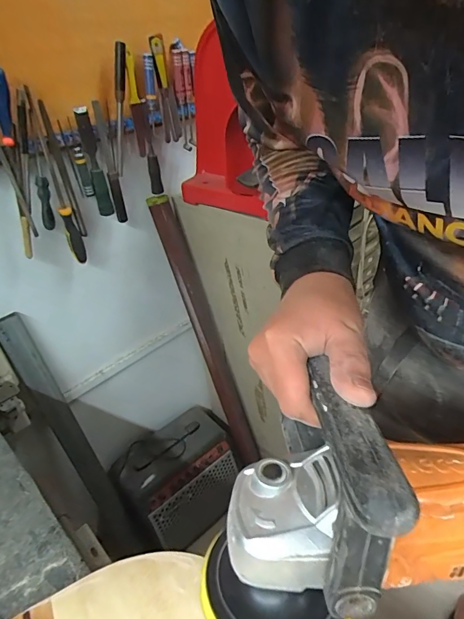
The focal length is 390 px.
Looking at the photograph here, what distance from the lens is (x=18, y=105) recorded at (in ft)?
2.025

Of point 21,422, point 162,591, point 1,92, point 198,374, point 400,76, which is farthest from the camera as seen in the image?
point 198,374

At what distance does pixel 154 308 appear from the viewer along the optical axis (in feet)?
3.223

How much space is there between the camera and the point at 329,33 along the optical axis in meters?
0.234

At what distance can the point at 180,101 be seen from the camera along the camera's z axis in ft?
2.623

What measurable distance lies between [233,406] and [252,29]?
911 mm

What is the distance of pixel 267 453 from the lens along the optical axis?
111.8 cm

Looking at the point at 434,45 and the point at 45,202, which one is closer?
the point at 434,45

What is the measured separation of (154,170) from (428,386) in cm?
65.5

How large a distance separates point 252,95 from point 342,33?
0.131m

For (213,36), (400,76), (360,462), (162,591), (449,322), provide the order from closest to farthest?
1. (360,462)
2. (400,76)
3. (162,591)
4. (449,322)
5. (213,36)

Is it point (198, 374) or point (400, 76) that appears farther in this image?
point (198, 374)

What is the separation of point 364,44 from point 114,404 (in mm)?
937

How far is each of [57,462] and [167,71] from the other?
89.7 cm

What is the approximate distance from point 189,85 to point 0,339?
620 mm

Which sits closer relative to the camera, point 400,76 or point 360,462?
point 360,462

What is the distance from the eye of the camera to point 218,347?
3.276ft

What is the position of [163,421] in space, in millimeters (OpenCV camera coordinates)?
(-200, 327, 1145)

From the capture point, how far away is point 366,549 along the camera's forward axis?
0.209 metres

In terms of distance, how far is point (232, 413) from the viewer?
106.0 centimetres

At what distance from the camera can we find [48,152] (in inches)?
26.54

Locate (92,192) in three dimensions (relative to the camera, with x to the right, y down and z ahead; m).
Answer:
(-0.267, -0.225, 0.753)

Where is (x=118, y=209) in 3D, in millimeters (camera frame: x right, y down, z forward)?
(-230, -203, 798)
